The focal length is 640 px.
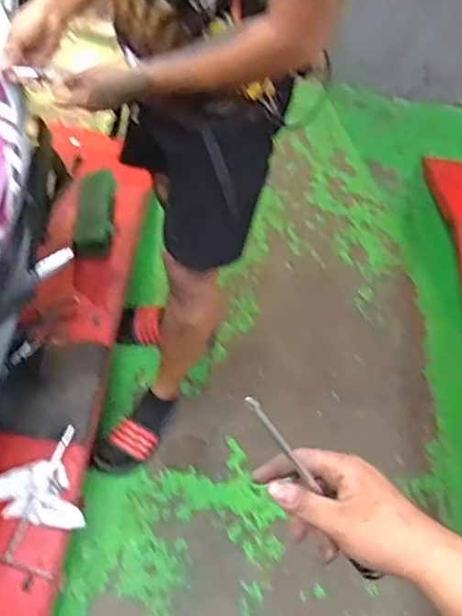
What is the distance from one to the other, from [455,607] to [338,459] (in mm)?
131

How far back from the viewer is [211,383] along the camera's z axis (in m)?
1.74

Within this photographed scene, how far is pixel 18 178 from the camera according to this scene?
110.7 centimetres

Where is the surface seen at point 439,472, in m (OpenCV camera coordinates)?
(0.538, 0.427, 1.662)

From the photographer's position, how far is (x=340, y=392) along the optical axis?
1760 mm

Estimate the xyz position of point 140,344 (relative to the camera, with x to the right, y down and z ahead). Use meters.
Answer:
(-0.244, 0.099, 1.700)

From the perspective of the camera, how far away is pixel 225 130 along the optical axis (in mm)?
1061

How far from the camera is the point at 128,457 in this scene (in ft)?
5.00

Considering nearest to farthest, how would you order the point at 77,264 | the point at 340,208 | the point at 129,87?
the point at 129,87 < the point at 77,264 < the point at 340,208

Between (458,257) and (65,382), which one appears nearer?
(65,382)

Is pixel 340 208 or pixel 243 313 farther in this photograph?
pixel 340 208

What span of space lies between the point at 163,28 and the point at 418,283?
1303 millimetres

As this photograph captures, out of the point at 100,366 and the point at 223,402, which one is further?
the point at 223,402

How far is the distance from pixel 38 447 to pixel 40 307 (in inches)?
14.50

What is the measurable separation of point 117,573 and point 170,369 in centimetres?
47.1

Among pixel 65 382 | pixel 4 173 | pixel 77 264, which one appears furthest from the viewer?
pixel 77 264

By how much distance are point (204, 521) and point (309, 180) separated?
1.26 m

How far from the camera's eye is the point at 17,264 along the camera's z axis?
3.823 ft

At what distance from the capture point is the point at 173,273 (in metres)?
1.30

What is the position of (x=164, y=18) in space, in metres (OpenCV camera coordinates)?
(-0.098, -0.421, 0.938)

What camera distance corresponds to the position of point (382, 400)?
1.77 m

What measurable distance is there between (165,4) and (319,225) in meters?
1.31

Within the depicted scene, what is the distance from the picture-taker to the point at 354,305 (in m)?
1.95
